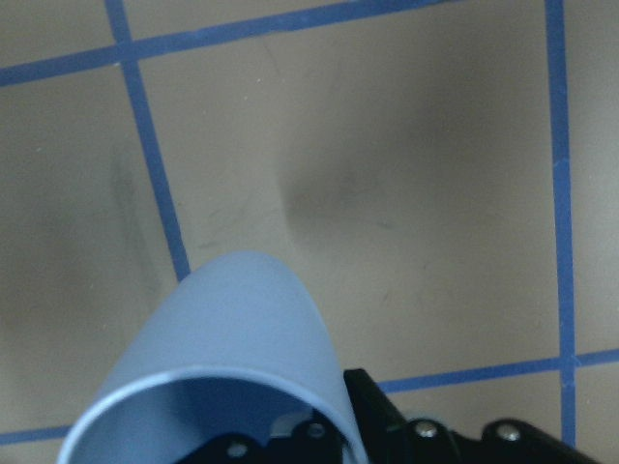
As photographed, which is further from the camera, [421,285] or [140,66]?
[421,285]

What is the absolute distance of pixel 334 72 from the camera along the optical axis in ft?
0.821

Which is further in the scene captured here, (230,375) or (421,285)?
(421,285)

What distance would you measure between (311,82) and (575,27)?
0.146 metres

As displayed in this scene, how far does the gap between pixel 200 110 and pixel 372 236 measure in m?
0.125

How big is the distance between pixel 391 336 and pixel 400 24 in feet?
0.614

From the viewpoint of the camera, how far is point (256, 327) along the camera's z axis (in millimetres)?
138

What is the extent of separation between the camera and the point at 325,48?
9.72 inches

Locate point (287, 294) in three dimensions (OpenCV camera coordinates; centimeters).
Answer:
(-0.9, 2.4, 17.3)

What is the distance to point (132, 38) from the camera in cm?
24.7

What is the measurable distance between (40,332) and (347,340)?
20.2 centimetres

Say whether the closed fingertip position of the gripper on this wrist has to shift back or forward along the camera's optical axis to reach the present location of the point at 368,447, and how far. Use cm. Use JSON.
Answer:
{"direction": "back", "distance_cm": 4.2}

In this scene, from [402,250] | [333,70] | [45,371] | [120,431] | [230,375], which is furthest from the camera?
[45,371]

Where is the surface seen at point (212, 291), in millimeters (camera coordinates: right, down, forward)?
(-35, 21, 160)

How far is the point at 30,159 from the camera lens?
26.5 cm

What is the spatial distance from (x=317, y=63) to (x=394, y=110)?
50 millimetres

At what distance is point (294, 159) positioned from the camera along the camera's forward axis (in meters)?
0.263

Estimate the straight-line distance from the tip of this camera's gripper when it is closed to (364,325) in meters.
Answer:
0.132

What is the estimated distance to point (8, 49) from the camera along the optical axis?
249 millimetres

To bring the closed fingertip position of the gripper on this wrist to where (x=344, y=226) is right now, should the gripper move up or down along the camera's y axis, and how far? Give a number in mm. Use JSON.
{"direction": "up", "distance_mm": 61}

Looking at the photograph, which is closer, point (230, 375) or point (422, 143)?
point (230, 375)

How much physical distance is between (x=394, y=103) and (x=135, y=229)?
0.561ft

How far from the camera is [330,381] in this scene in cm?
13.1

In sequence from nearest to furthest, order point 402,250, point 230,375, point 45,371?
point 230,375
point 402,250
point 45,371

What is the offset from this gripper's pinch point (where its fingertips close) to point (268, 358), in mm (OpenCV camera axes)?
(-23, -23, -38)

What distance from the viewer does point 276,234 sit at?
0.275 m

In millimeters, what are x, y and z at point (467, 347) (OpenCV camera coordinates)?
(102, 75, 294)
